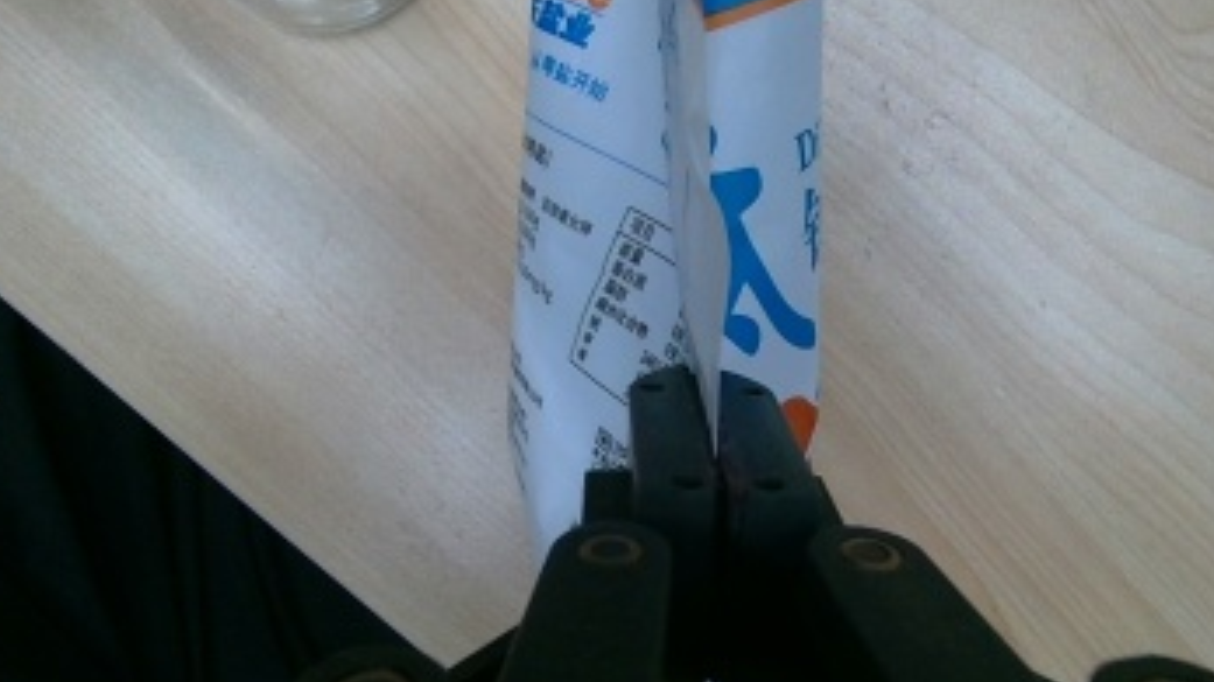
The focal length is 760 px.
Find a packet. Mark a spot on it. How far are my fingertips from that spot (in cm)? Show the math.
Where the fingertips would meet: at (692, 449), depth ≈ 11.2 cm
Packet: at (655, 309), depth ≈ 14.6 cm
Forward = object depth - fingertip depth = 14.6 - 11.2 = 3.4 cm
Right of the fingertips ≈ -0.4 cm
Down from the fingertips ≈ -2.5 cm
Straight-line distance = √(forward² + right² + down²) = √(3.4² + (-0.4)² + (-2.5)²) = 4.2 cm
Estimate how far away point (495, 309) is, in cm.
22.3
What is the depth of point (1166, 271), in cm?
22.3
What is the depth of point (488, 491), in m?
0.232
